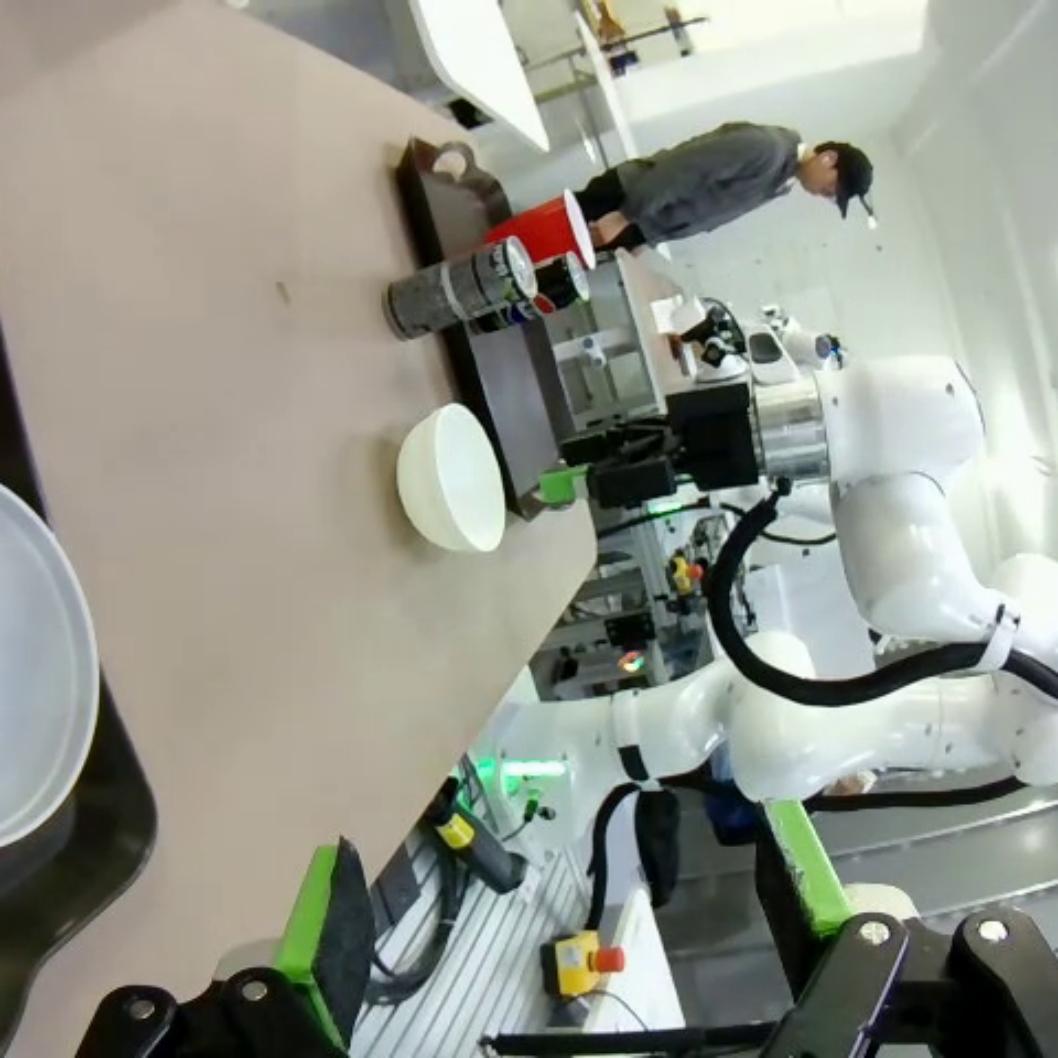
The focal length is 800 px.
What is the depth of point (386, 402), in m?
0.628
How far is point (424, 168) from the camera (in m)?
0.737
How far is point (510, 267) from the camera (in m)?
0.592
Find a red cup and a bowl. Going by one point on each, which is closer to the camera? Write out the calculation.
Red cup: at (558, 232), depth ≈ 80.8 cm
Bowl: at (446, 468), depth ≈ 58.6 cm
Depths: 58.6 < 80.8
Closer to the camera: bowl
